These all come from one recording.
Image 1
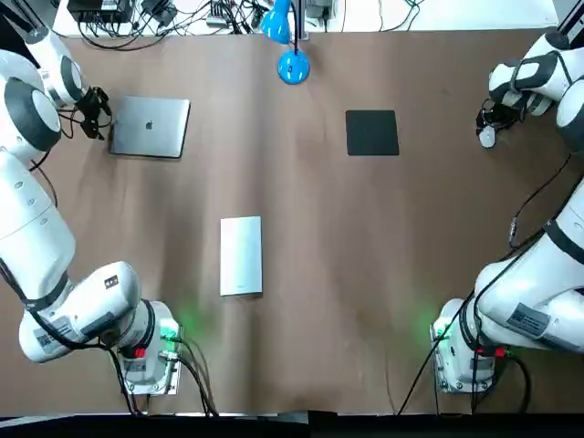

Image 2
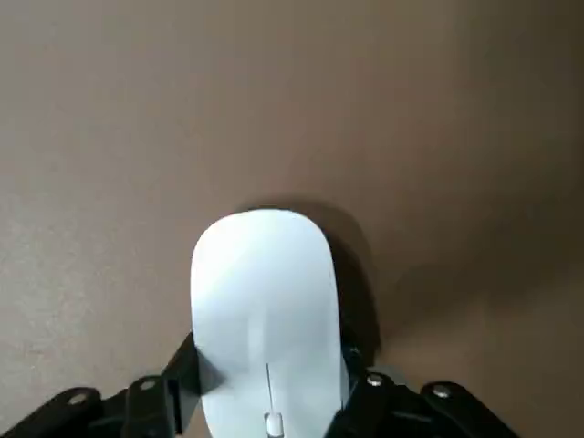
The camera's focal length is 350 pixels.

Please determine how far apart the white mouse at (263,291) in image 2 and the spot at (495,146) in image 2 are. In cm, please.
11.3cm.
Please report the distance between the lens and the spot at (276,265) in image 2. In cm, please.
13.9cm.
